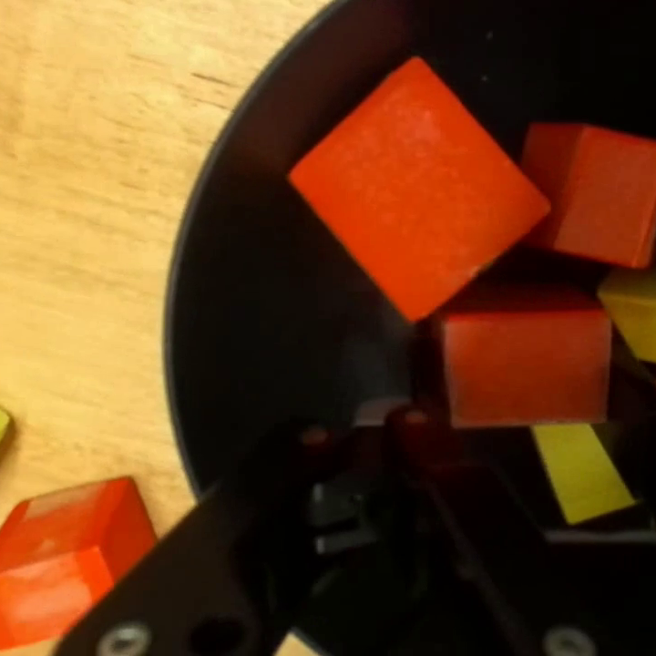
the red block at (601,169) distance from lens - 15.2 centimeters
the orange block at (411,183) width - 4.0 centimeters
the orange block at (411,183) camera distance - 14.7 centimeters
